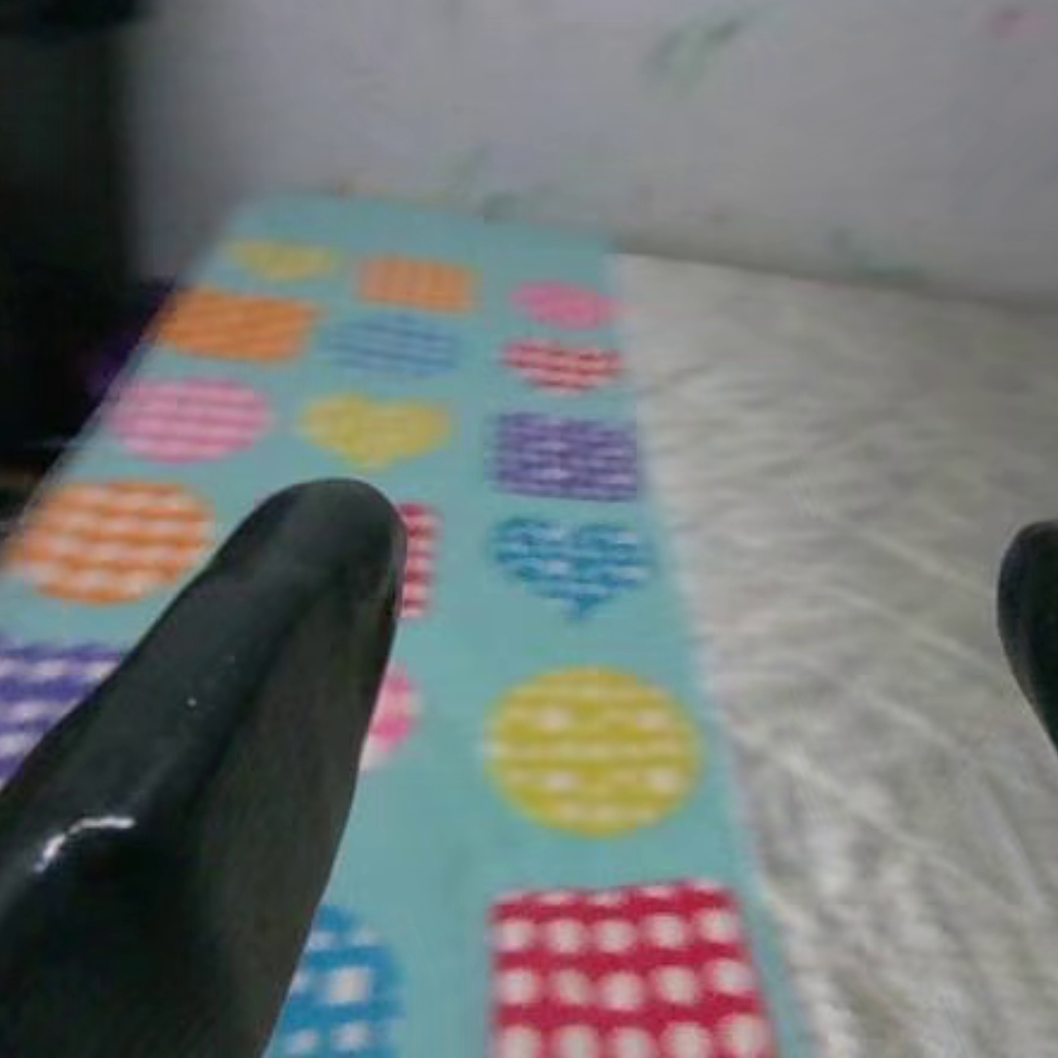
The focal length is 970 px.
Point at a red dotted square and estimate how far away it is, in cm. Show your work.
Pixel: (628, 973)
Edge pixels: (494, 969), (755, 969)
Size in pixels = 755 − 494 = 261 px
Physical size ≈ 13.5 cm
Depth = focal length × physical size ÷ size in pixels = 970 × 13.5 ÷ 261 = 50.2 cm
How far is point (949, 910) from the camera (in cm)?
56.4
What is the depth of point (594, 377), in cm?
102.5
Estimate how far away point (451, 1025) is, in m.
0.456
